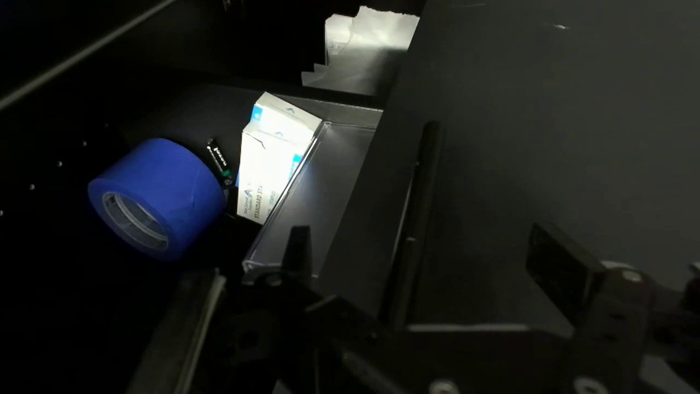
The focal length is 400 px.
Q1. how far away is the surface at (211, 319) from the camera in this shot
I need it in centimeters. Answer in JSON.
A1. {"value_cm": 9.7}

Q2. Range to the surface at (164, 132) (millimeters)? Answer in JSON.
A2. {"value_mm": 424}

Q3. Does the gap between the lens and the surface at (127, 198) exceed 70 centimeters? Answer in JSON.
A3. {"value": false}

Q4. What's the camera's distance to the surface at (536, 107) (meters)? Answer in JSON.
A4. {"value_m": 0.269}

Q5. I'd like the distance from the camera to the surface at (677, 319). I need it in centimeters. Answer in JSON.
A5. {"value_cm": 11.1}

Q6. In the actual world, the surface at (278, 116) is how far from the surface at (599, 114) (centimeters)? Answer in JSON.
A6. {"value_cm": 23.7}

